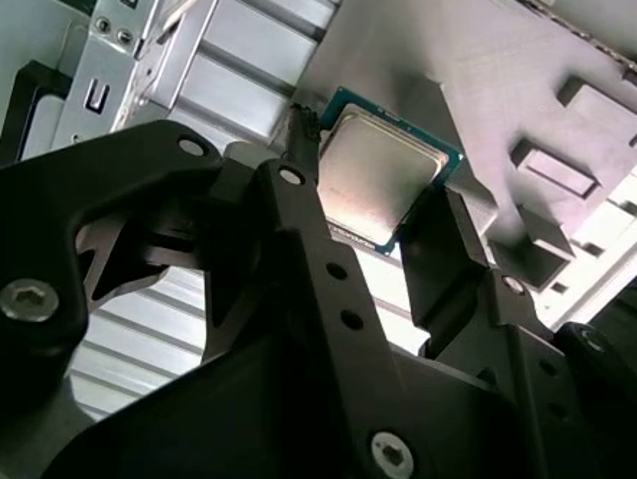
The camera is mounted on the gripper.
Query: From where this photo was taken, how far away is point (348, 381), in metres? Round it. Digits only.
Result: 0.07
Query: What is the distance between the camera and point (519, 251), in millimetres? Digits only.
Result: 406
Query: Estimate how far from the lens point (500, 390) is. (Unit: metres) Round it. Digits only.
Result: 0.09
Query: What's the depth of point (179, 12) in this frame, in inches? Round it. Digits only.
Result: 8
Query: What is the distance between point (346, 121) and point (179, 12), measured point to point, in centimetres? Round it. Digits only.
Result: 10
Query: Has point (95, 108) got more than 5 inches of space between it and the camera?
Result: Yes.
